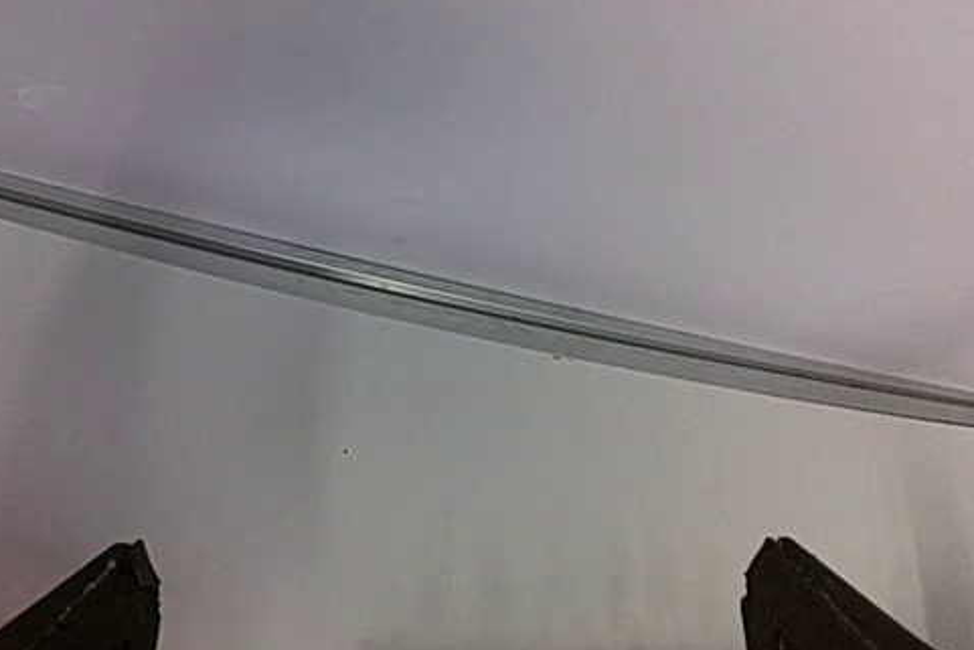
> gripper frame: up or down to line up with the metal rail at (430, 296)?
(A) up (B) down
B
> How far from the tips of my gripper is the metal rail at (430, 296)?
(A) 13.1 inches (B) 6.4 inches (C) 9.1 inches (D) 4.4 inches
A
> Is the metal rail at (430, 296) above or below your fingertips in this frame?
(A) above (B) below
A
